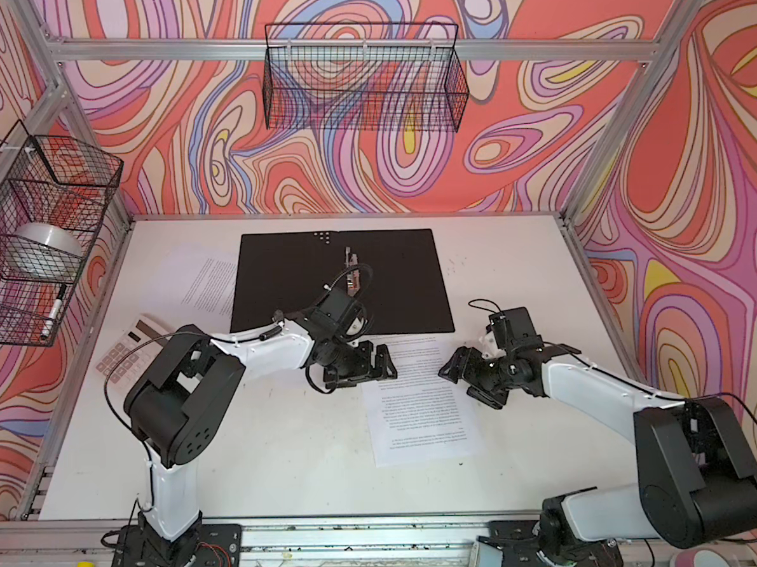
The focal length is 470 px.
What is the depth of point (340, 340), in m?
0.814
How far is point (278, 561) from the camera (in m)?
0.742
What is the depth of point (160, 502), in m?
0.583
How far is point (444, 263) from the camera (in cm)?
114.7
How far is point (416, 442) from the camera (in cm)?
86.4
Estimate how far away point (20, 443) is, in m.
0.840
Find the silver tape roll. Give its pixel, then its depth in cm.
(42, 247), 70.4 cm
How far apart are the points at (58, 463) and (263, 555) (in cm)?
40.7
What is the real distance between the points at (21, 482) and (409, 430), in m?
0.714
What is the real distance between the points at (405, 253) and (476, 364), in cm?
37.9
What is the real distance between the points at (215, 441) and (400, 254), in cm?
72.0
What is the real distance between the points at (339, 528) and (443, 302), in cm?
51.5
